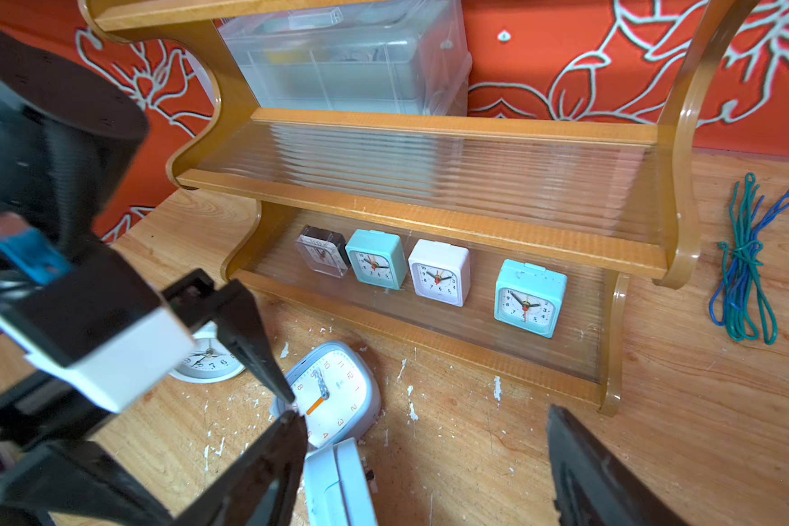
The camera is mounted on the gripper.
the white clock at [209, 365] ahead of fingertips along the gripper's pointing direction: 8 inches
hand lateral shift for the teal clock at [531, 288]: 4 inches to the right
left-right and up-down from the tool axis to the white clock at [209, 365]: 10 inches to the left / 7 inches down
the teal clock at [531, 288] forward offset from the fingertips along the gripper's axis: 7 inches
